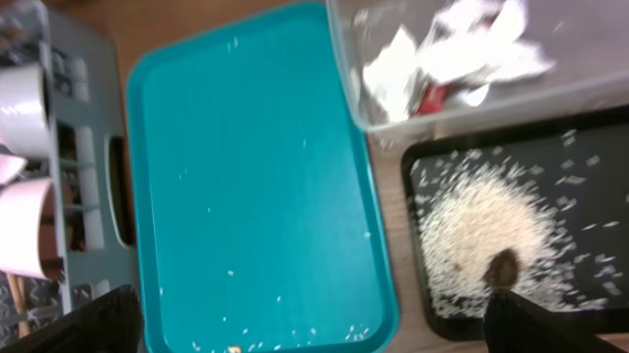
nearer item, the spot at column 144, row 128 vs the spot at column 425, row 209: the spot at column 425, row 209
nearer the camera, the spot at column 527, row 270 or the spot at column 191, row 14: the spot at column 527, row 270
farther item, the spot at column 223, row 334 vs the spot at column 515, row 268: the spot at column 223, row 334
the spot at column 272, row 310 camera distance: 41 cm
